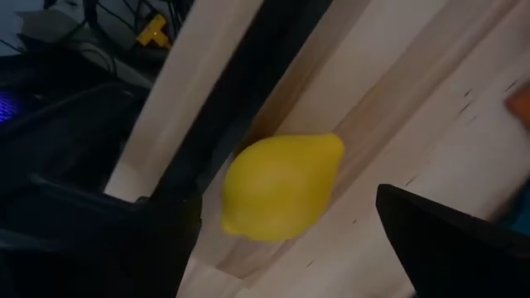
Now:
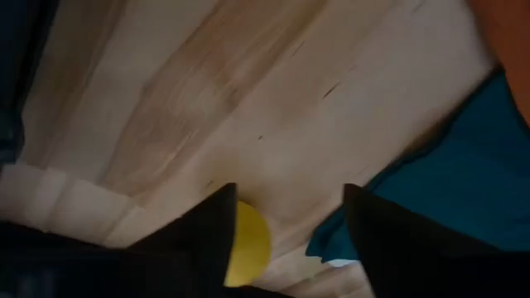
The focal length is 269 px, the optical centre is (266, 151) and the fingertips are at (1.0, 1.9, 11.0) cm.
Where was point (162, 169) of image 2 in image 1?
[271, 253]
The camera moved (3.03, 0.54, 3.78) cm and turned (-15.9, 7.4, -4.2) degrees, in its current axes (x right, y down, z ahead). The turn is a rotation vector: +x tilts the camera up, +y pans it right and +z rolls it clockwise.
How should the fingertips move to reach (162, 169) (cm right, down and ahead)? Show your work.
Same point in image 1: (271, 253)
Lens distortion: small
With the camera's turn undone = (271, 253) rotated by (15.9, -7.4, 4.2) degrees = (232, 173)
Shift in x = 232 - 162 = 70 px
Pixels from centre = 232 - 266 = -34 px
Depth = (focal length × move right - pixels from centre × move ahead) / shift = (269 × 3.03 - (-34) × 3.78) / 70 = (815.07 - (-128.52)) / 70 = 943.59 / 70 = 13.5 cm
Right of the camera = (x - centre x) × depth / focal length = (162 - 266) × 13.5 / 269 = -5.2 cm
Down from the camera = (y - centre y) × depth / focal length = (169 - 151) × 13.5 / 269 = 0.9 cm
Offset = (right, down, depth) - fingertips = (-5.2, 0.9, 13.5) - (1.0, 1.9, 11.0) = (-6.2, -1.0, 2.5) cm
Is that point where the fingertips would close? no
